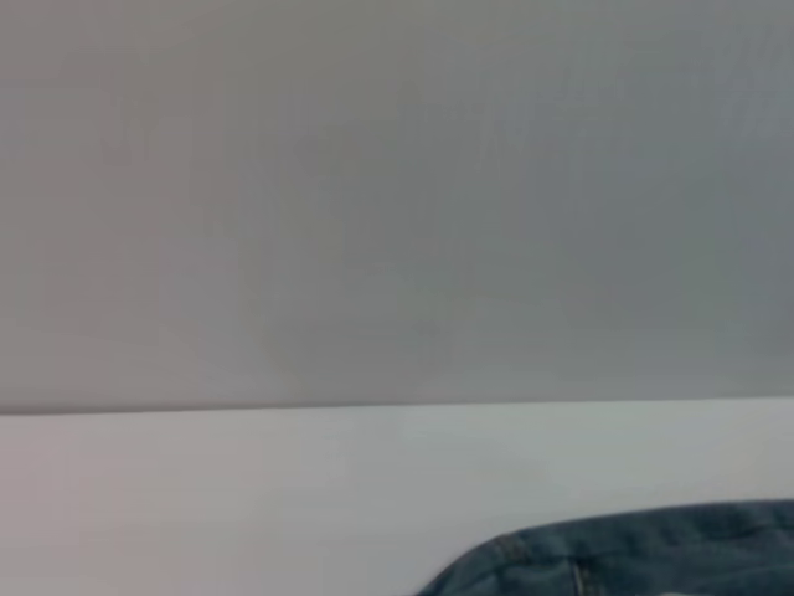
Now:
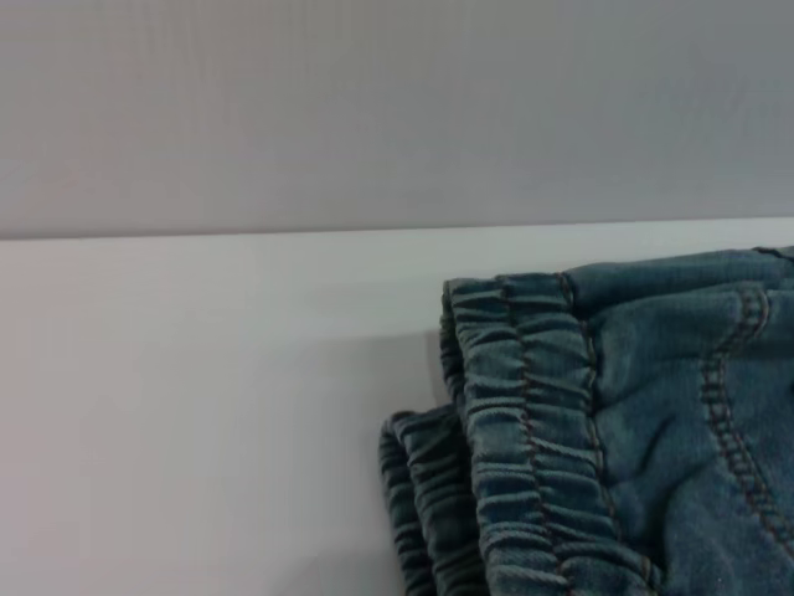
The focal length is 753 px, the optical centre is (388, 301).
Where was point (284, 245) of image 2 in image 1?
[321, 400]
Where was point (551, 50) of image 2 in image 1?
[515, 273]
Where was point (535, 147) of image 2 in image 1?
[507, 333]
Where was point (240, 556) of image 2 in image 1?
out of view
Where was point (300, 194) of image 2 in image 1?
[336, 364]
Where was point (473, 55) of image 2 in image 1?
[461, 276]
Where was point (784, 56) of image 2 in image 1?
[682, 276]
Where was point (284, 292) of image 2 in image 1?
[322, 437]
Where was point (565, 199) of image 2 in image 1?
[532, 369]
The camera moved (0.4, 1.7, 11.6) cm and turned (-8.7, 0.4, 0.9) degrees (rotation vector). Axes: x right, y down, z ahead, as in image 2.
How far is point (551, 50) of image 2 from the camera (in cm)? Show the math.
Same point in image 1: (515, 273)
Lens distortion: small
Without the rotation = (515, 273) rotated by (8.7, -0.4, -0.9) degrees = (510, 155)
Parallax in y = 155 - 50 = 105 px
Pixels from centre = 155 - 301 = -146 px
Depth = (focal length × move down - pixels from centre × move ahead) / parallax = (753 × 1.7 - (-146) × 11.6) / 105 = (1280.1 - (-1693.6)) / 105 = 2973.7 / 105 = 28.3 cm
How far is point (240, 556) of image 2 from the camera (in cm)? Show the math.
Same point in image 1: out of view, so can't triangulate
Estimated depth ≈ 23.9 cm
